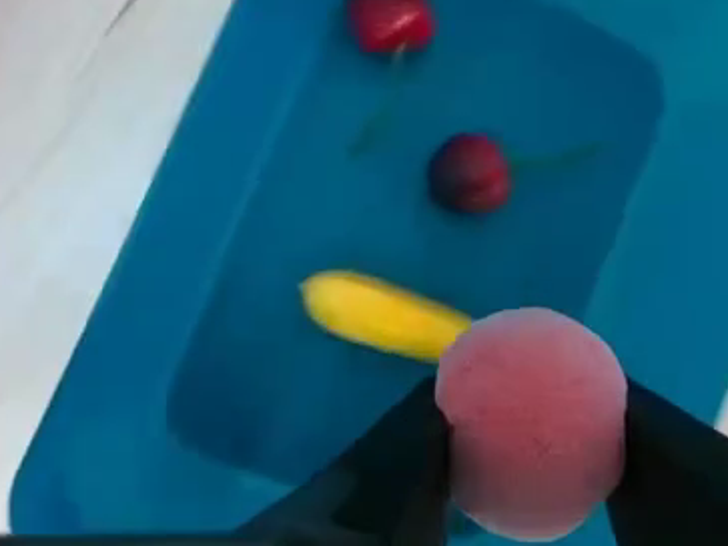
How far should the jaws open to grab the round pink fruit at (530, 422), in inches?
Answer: 0.9 in
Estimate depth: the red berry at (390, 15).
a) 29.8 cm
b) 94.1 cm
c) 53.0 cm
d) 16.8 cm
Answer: d
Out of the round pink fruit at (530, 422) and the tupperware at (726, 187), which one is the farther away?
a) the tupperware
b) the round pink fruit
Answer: a
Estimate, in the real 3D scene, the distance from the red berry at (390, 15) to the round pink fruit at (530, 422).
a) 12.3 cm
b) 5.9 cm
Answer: a
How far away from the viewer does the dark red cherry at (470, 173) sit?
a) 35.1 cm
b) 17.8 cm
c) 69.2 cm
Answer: b
